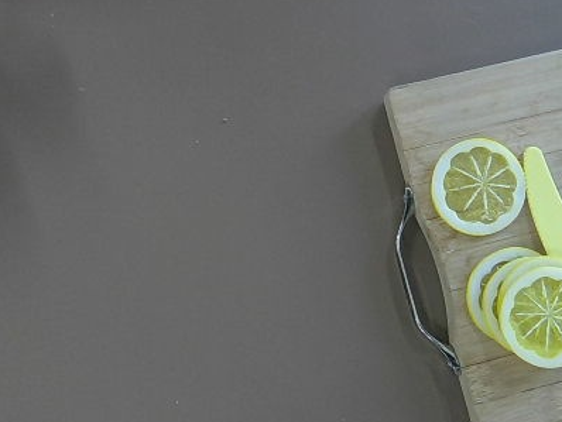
The camera is separated from the spot at (322,96) by 415 mm.
Taking depth into account, the spot at (380,133) and the spot at (541,333) are 153 mm apart.
The spot at (479,119) is at a depth of 400 mm.
The scene depth at the spot at (284,216) is 403 mm.
The actual distance between the spot at (284,216) and the spot at (322,96) is close to 80 mm.
The spot at (324,322) is at a depth of 394 mm.
In this image, the depth of the spot at (380,133) is roughly 412 mm.
